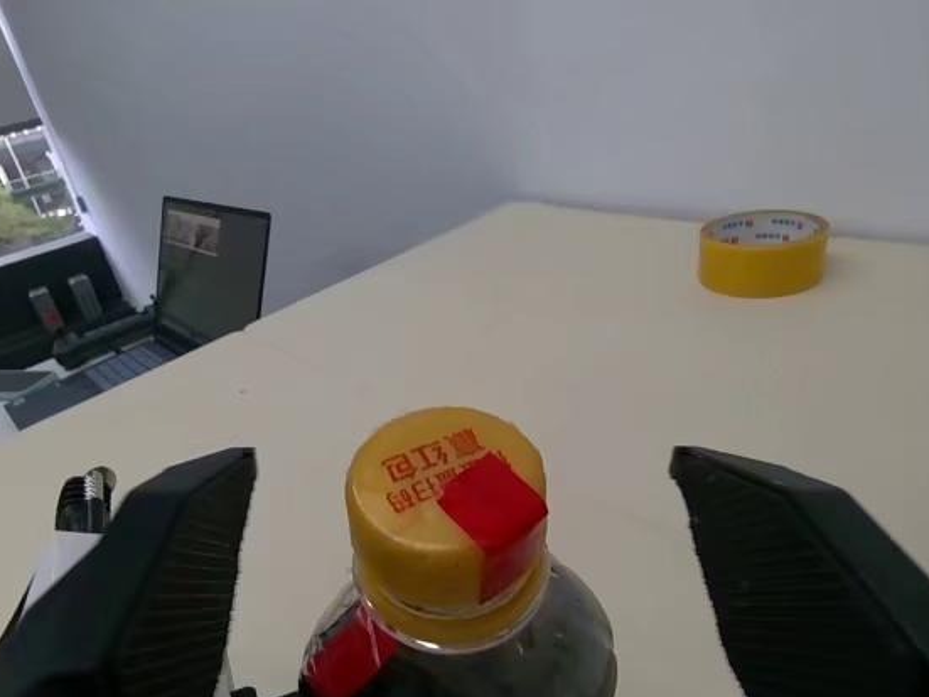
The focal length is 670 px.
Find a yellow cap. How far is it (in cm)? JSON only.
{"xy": [422, 566], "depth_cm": 9.4}
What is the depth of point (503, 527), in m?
0.094
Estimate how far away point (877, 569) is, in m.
0.065
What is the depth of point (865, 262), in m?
0.508
